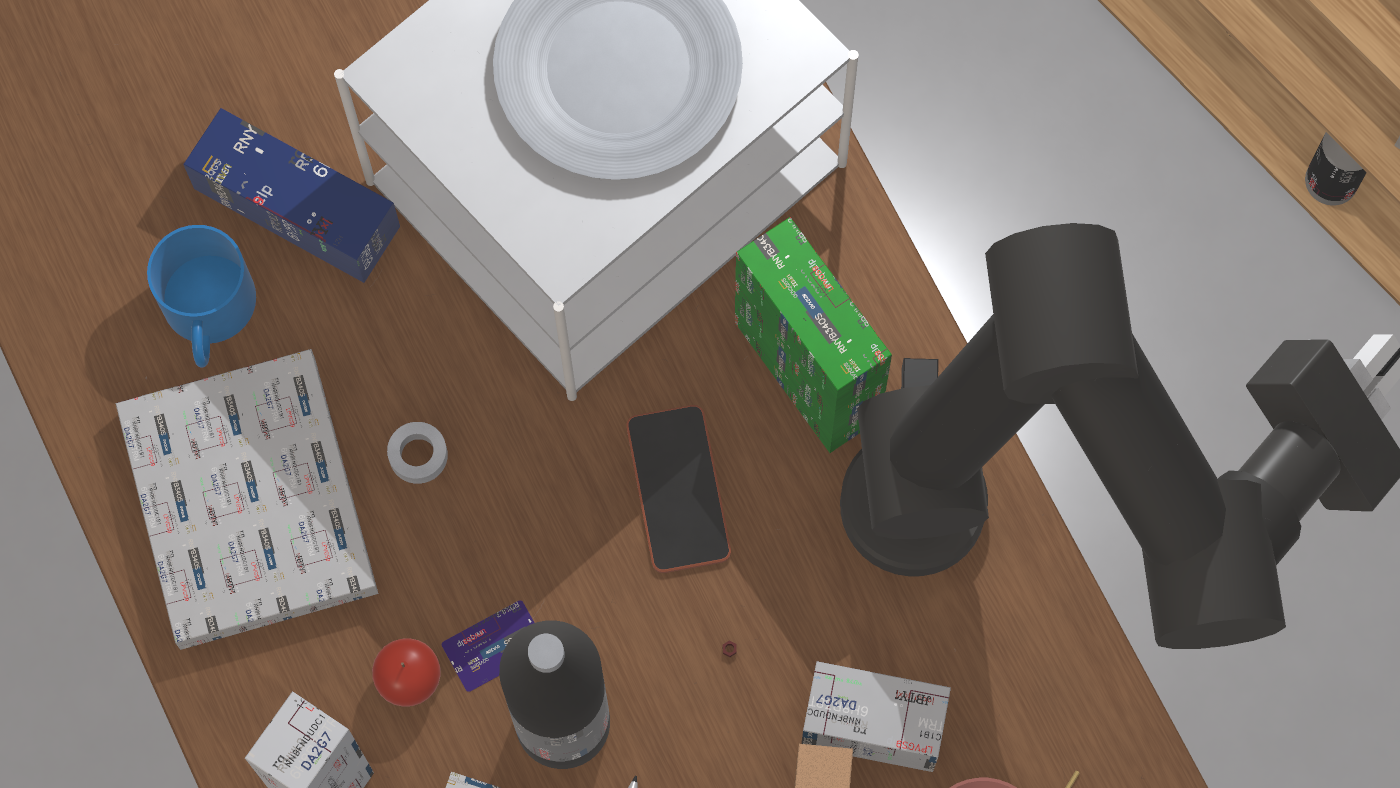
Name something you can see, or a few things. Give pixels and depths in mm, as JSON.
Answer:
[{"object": "bottle", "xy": [555, 693], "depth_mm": 2721}, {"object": "card", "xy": [485, 645], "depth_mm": 3002}]

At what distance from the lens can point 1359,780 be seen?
363.8cm

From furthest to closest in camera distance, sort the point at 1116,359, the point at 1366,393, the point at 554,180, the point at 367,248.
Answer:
the point at 367,248, the point at 554,180, the point at 1366,393, the point at 1116,359

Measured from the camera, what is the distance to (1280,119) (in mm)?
3860

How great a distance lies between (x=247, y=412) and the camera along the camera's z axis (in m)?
3.037

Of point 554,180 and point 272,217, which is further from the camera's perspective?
point 272,217

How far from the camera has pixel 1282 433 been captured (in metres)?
2.623

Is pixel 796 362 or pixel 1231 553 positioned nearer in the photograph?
pixel 1231 553

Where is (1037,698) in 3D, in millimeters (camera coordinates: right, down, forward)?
(313, 282, 2986)

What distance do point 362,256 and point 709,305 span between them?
1.100 feet

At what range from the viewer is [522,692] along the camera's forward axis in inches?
107.56

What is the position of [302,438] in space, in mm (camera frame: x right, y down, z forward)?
(-374, 42, 3030)

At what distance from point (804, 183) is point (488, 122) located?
39.3cm

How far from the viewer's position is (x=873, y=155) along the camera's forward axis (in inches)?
151.90

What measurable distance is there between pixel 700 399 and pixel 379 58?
46.1cm

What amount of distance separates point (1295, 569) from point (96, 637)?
4.529 feet

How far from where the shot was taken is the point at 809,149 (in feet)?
10.284

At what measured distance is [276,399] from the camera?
3.041 meters
